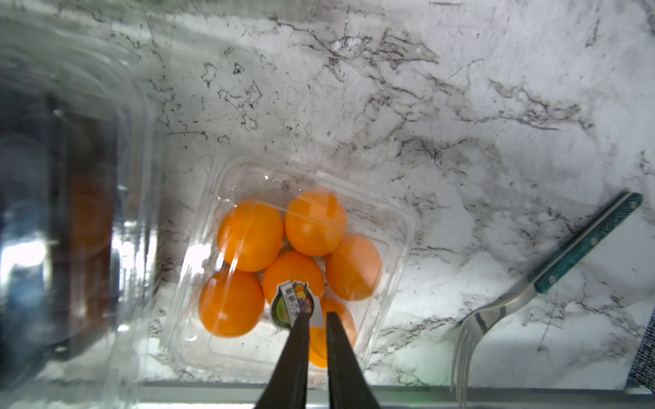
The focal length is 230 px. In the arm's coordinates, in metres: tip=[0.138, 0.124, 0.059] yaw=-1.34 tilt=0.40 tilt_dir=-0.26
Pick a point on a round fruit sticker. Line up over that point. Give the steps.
Round fruit sticker: pixel (293, 304)
Where the gripper would land: (311, 298)
Offset right in the picture ≈ -0.009 m
Offset up in the picture ≈ -0.001 m
Picture right, in the arm's axes = (cos(yaw), sin(yaw)) = (cos(-1.34), sin(-1.34)) = (0.229, -0.973)
Picture up, in the arm's axes = (-sin(yaw), cos(yaw)) = (0.973, 0.229)
Move = offset right × picture right + offset up × picture up = -0.009 × (0.229, -0.973) + (-0.001) × (0.973, 0.229) = (-0.003, 0.009) m
New position = tip + move = (0.138, 0.124) + (-0.003, 0.009) = (0.135, 0.133) m
Length of the move = √((-0.003)² + 0.009²) = 0.009 m
Already lined up (within 0.02 m)? 0.009 < 0.02, so yes
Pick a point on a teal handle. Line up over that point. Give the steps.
Teal handle: pixel (572, 254)
Where the gripper would land: (311, 298)
Offset right in the picture ≈ 0.215 m
Offset up in the picture ≈ 0.001 m
Picture right, in the arm's axes = (cos(yaw), sin(yaw)) = (cos(-1.34), sin(-1.34)) = (0.229, -0.973)
Picture up, in the arm's axes = (-sin(yaw), cos(yaw)) = (0.973, 0.229)
Move = offset right × picture right + offset up × picture up = 0.215 × (0.229, -0.973) + 0.001 × (0.973, 0.229) = (0.050, -0.209) m
New position = tip + move = (0.138, 0.124) + (0.050, -0.209) = (0.188, -0.085) m
Length of the move = √(0.050² + (-0.209)²) = 0.215 m
Already lined up (within 0.02 m)? 0.215 ≥ 0.02, so no
